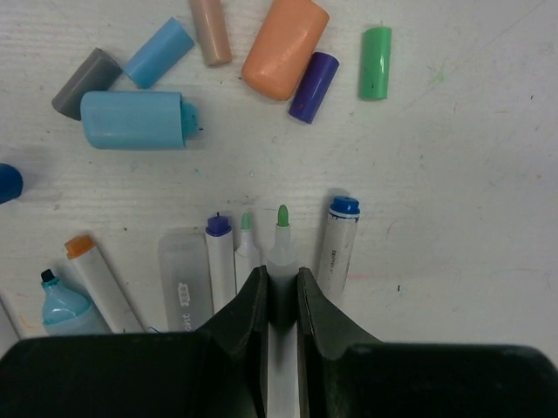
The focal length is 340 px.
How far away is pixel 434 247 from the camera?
0.643 ft

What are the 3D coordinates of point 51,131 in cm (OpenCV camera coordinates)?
(-10.4, -3.7, 15.1)

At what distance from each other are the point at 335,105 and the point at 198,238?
0.304 feet

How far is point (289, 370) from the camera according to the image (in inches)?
5.92

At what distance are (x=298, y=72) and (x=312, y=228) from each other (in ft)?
0.256

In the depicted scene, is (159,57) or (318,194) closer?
(159,57)

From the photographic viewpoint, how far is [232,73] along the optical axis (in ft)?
0.505

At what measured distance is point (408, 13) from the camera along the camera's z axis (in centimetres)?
15.7

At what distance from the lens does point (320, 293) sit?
0.377 feet

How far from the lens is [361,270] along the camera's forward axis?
194 mm

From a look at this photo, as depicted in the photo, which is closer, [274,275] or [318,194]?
[274,275]

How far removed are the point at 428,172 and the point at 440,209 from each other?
0.023m

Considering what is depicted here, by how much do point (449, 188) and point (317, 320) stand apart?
0.435 ft

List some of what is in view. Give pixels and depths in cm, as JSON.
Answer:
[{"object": "green-tipped pen", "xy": [282, 248], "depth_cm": 13.7}]

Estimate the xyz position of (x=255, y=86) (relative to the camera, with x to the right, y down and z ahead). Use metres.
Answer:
(-0.013, -0.054, 0.143)

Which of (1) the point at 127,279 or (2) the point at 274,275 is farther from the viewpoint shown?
(1) the point at 127,279

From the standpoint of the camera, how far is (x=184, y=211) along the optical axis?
17.0 centimetres

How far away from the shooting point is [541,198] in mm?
196
